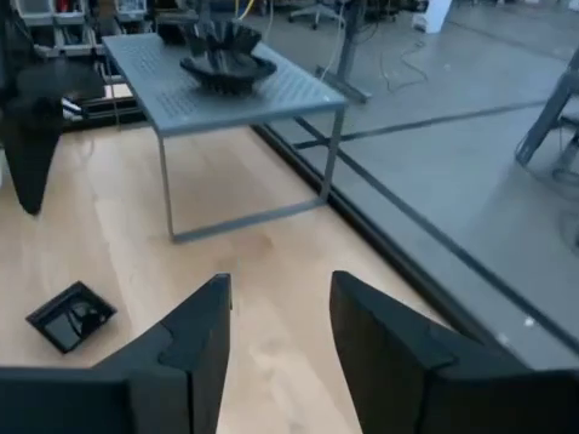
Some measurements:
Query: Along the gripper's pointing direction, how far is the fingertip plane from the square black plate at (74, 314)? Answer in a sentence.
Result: Along where the gripper points, the separation between its tips and the square black plate at (74, 314) is 22.9 cm.
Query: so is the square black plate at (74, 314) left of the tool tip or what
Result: Yep.
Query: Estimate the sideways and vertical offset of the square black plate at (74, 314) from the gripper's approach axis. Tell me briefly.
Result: You'd move 17.2 cm to the left and 16.4 cm down.
